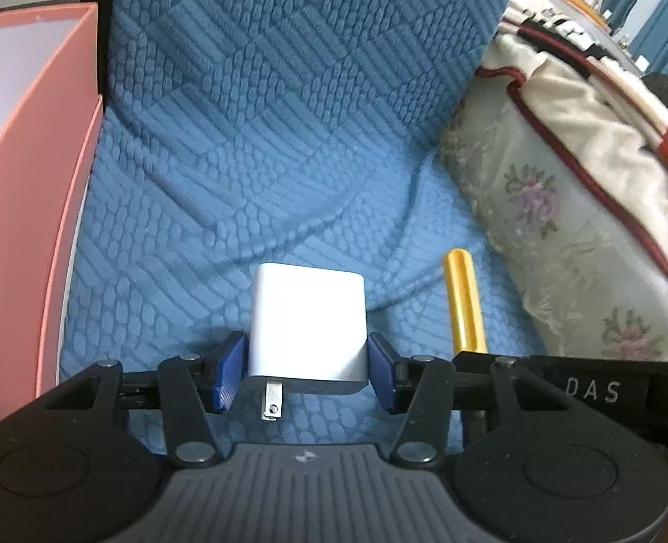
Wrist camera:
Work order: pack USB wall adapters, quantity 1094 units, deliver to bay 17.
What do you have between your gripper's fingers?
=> A white plug-in charger.
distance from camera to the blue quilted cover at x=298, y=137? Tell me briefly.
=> 34.3 cm from the camera.
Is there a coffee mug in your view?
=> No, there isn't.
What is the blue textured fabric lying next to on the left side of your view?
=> A pink box.
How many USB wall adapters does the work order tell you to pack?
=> The work order calls for 1094 units.
